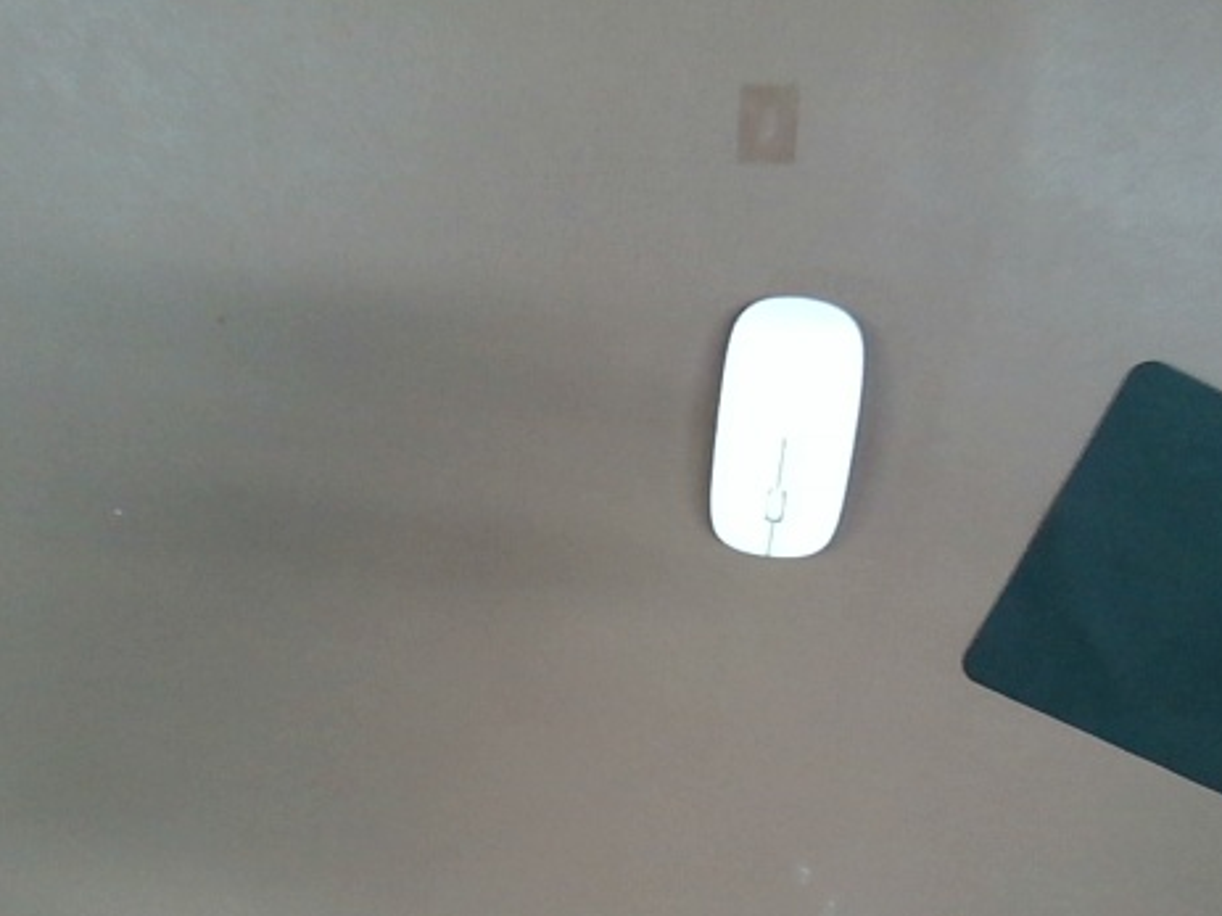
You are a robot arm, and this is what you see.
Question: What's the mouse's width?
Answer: 57 millimeters.

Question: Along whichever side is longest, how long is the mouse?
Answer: 112 millimeters.

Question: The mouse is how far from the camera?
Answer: 430 millimeters.

